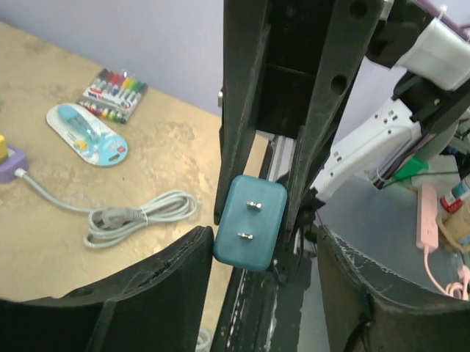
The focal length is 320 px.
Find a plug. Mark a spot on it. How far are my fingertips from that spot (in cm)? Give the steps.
Where the fingertips would meet: at (264, 232), depth ~ 14.8 cm
Plug: at (251, 231), depth ~ 13.9 cm
Forward = object depth - fingertip depth = 13.9 - 14.8 = -0.9 cm
Right of the fingertips ~ -0.5 cm
Down from the fingertips ~ -0.2 cm
Total distance = sqrt(forward**2 + right**2 + down**2) = sqrt((-0.9)**2 + (-0.5)**2 + (-0.2)**2) = 1.0 cm
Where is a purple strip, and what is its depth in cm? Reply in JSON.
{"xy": [3, 171], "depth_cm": 46.3}
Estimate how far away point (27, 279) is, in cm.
41.4
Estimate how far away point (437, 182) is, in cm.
94.7
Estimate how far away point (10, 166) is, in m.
0.469
